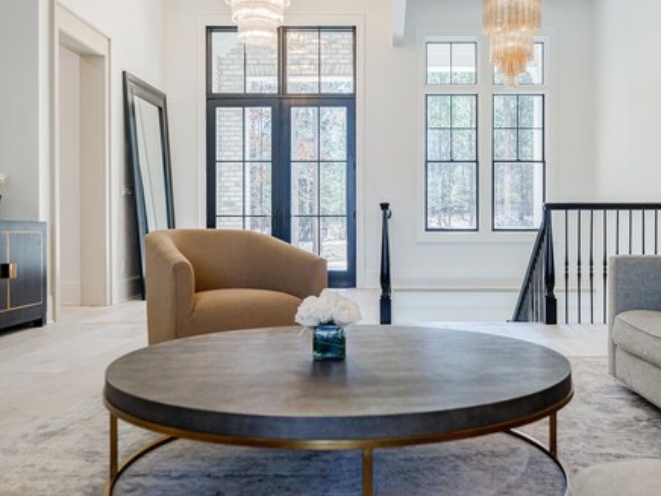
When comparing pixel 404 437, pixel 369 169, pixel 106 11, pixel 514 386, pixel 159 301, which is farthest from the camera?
pixel 369 169

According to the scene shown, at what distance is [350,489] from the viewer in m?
1.82

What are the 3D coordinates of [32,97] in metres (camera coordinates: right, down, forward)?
(-2.31, -1.16, 5.13)

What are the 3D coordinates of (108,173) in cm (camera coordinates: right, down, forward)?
(-217, -72, 645)

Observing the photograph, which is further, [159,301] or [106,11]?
[106,11]

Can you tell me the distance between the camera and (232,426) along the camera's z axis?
4.37ft

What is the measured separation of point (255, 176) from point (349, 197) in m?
1.21

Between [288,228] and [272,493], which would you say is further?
[288,228]

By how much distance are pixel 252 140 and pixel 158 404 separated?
23.1 feet

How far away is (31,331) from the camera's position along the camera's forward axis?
15.9 feet

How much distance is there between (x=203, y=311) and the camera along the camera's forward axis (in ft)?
9.91

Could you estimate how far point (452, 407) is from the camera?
137 cm

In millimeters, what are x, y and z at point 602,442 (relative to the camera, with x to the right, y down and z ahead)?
(928, 661, 2230)

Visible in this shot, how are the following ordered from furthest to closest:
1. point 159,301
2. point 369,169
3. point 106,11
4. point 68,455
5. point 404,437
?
point 369,169
point 106,11
point 159,301
point 68,455
point 404,437

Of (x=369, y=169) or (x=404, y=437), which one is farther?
(x=369, y=169)

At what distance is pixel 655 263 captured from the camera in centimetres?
283

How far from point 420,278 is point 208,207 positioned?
2.80m

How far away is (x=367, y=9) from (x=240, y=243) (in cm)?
539

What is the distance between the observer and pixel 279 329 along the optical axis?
240 centimetres

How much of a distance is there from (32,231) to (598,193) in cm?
636

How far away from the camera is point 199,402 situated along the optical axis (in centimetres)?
141

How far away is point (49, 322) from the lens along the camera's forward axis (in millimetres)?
5261

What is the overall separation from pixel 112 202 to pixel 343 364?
5298mm
